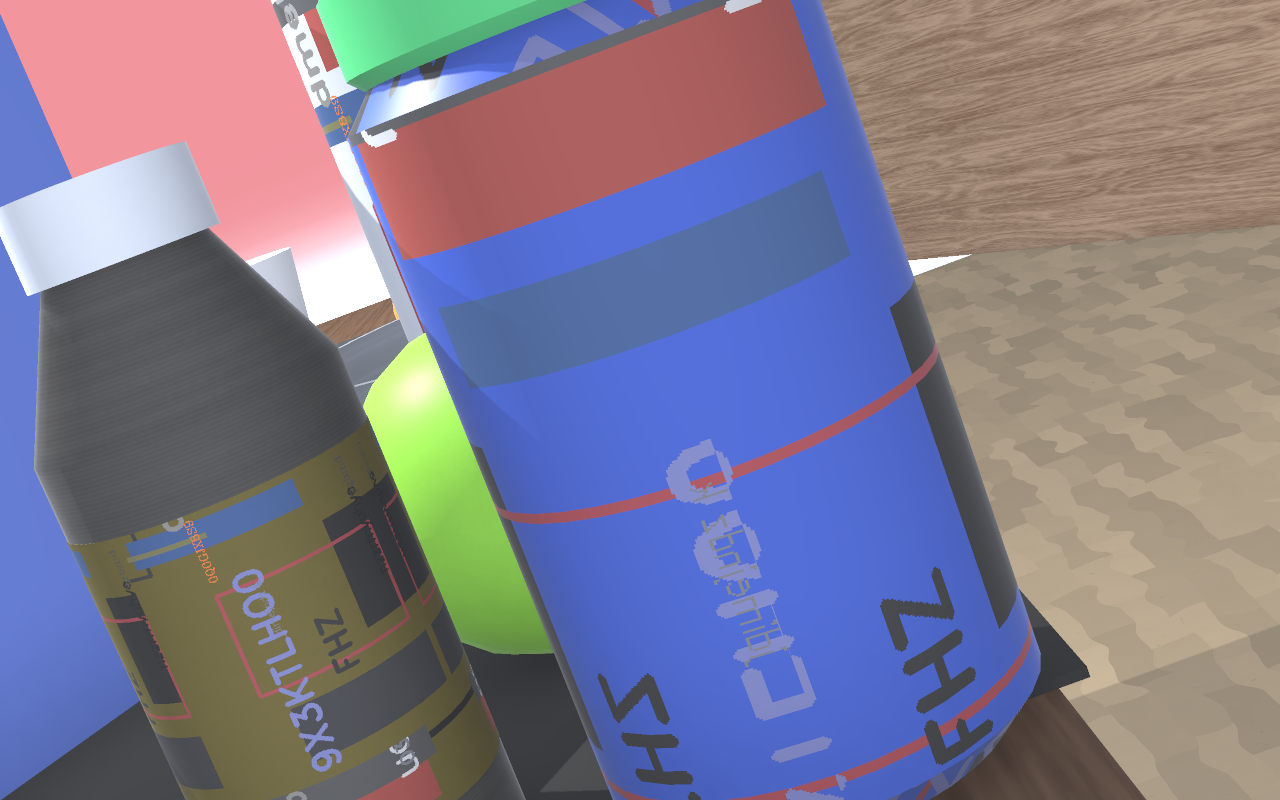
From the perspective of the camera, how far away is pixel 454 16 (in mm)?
202

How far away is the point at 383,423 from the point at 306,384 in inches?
3.14

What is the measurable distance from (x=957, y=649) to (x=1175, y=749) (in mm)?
1705

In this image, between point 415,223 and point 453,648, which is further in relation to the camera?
point 453,648

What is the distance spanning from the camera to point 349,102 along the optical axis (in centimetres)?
37.7

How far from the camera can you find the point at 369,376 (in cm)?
60.4

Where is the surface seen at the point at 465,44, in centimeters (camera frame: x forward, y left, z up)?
(20.4, 2.2, 4.4)

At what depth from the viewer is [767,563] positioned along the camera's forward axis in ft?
0.69

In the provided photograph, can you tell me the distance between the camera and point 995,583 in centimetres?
23.0

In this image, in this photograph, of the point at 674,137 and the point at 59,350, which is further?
the point at 59,350

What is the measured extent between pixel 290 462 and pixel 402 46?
63 millimetres

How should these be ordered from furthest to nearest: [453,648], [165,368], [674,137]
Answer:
[453,648] > [165,368] > [674,137]

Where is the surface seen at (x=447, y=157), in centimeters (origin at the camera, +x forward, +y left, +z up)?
(20.6, 2.4, 3.1)

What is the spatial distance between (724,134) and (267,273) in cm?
45.3

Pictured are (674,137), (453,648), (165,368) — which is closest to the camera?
(674,137)

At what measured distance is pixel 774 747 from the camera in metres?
0.22

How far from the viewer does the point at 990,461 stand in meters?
2.99

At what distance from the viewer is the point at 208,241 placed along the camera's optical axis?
0.795ft

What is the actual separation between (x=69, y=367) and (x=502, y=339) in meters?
0.07

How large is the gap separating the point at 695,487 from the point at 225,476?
0.07 meters

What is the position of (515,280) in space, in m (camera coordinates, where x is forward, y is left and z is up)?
(0.208, 0.016, 0.015)

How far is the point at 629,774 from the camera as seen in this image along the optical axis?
0.23 metres
